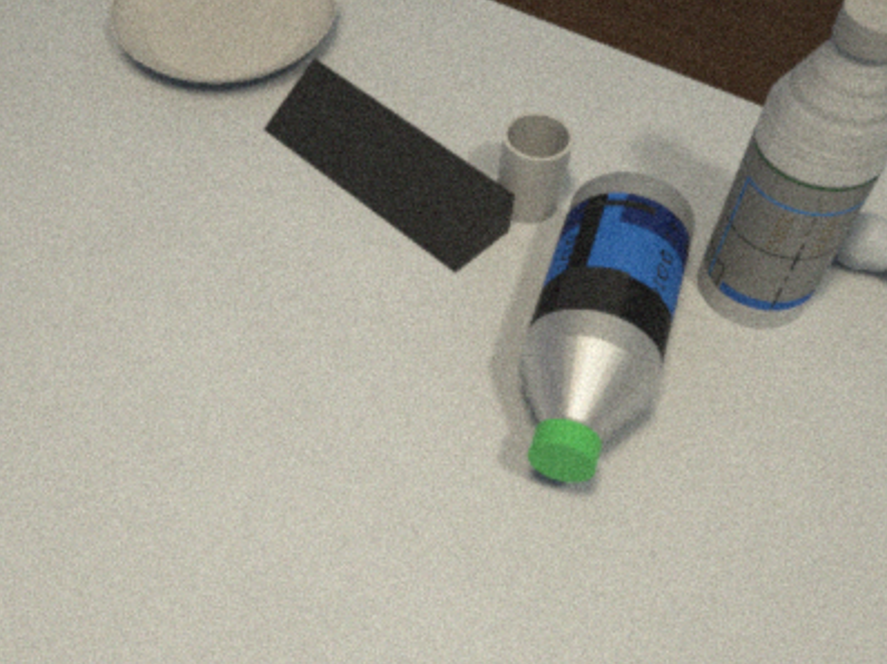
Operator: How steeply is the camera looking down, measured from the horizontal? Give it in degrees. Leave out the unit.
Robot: 53
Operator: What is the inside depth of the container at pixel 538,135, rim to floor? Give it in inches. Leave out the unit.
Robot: 1.8
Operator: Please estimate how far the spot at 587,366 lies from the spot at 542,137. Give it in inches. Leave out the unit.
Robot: 6.7
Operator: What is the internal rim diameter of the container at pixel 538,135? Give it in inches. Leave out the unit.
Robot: 1.3
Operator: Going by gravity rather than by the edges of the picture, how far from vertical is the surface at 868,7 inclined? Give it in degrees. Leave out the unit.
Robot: 90
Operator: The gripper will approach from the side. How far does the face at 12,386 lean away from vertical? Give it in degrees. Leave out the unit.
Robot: 90
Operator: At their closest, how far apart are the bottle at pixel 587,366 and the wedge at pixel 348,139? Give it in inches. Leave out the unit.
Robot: 1.1
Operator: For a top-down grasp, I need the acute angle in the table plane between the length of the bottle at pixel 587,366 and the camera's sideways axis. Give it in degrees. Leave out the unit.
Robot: 73
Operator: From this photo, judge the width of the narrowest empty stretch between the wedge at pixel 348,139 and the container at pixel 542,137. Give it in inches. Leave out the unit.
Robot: 0.2
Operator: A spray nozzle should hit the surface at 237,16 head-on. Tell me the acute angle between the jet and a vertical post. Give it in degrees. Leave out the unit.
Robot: 0
